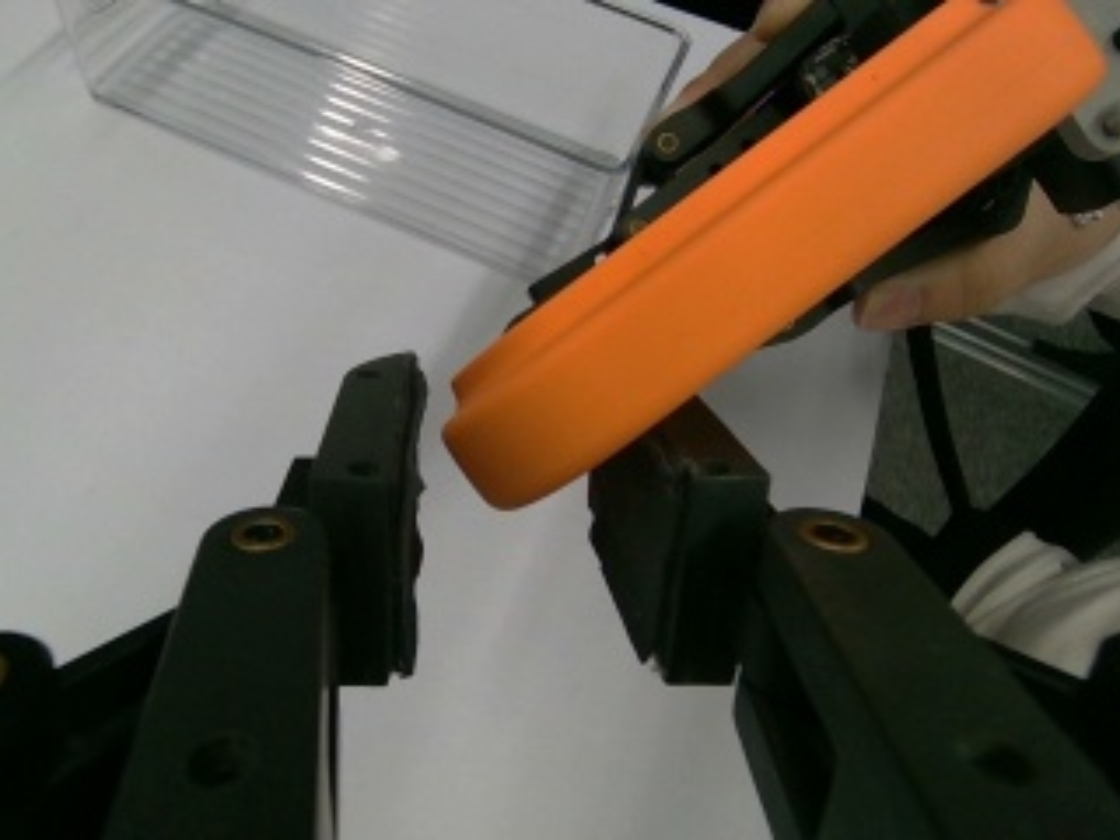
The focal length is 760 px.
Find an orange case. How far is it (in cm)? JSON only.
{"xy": [981, 78], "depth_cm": 7.4}
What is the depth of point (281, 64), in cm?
38.7
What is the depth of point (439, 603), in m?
0.264
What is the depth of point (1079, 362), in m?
1.222
